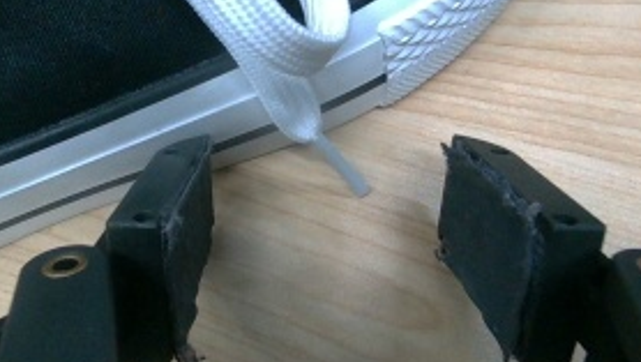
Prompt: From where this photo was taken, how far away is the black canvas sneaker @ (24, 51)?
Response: Its depth is about 7.7cm.

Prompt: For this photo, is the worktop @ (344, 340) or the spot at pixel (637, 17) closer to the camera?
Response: That's the worktop @ (344, 340).

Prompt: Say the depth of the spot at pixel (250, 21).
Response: 7.2cm or so.

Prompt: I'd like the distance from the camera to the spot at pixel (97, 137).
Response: 8.9cm or so.

